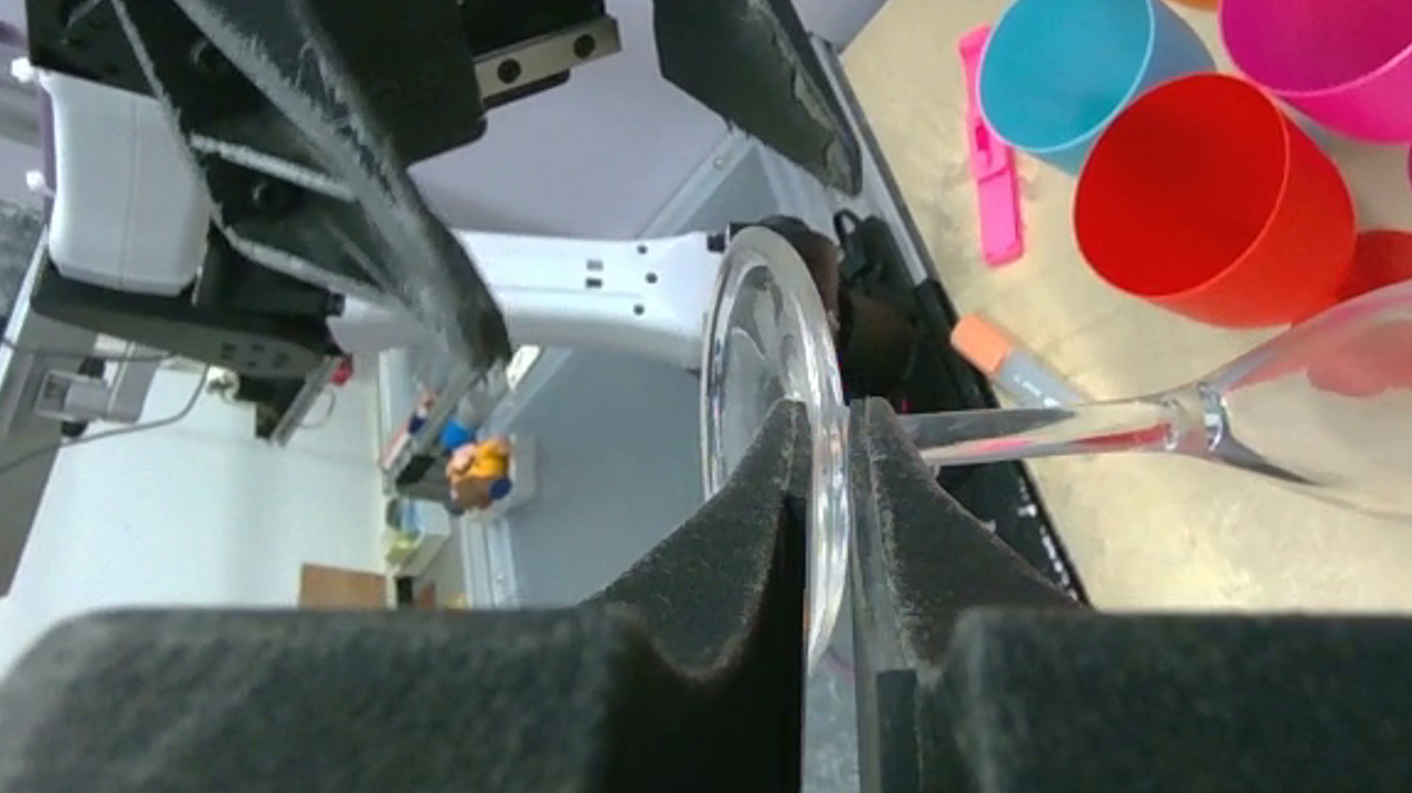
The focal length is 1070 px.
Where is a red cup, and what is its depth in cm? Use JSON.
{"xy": [1211, 215], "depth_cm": 42.4}
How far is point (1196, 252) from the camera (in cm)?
42.3
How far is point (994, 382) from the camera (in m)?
0.615
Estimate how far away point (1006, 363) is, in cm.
59.9
